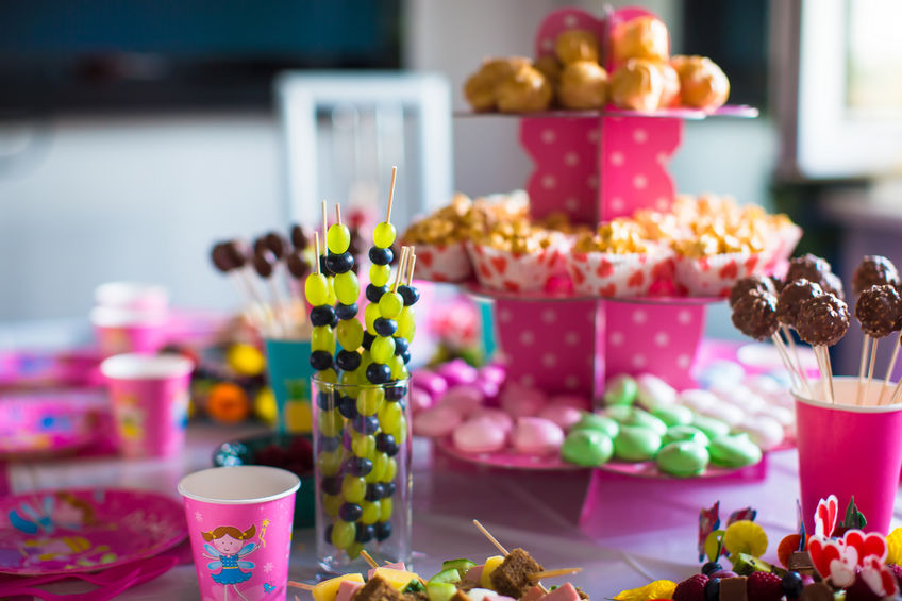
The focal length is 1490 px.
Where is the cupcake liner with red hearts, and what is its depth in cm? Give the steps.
Location: (618, 272)
Opposite edges: (570, 276), (671, 268)
Size in pixels = sqrt((671 - 570)^2 + (276 - 268)^2) = 101 px
Actual size: about 7.5 cm
Depth = focal length * actual size / size in pixels = 1490 * 7.5 / 101 = 110.6 cm
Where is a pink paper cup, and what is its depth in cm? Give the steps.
Location: (149, 402)
Opposite edges: (143, 354), (156, 456)
Size in pixels = sqrt((156 - 143)^2 + (456 - 354)^2) = 103 px
Actual size: about 8.4 cm
Depth = focal length * actual size / size in pixels = 1490 * 8.4 / 103 = 121.5 cm
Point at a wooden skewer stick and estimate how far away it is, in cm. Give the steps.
Location: (862, 369)
Opposite edges: (857, 404), (866, 334)
Size in pixels = sqrt((866 - 857)^2 + (404 - 334)^2) = 71 px
Actual size: about 4.7 cm
Depth = focal length * actual size / size in pixels = 1490 * 4.7 / 71 = 98.6 cm
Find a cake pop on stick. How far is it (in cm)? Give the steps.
Location: (823, 330)
Opposite edges: (821, 295), (831, 402)
Size in pixels = sqrt((831 - 821)^2 + (402 - 295)^2) = 107 px
Actual size: about 6.8 cm
Depth = focal length * actual size / size in pixels = 1490 * 6.8 / 107 = 94.7 cm
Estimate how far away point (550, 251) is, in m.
1.115
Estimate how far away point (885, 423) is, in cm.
97.2
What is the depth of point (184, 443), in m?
1.260
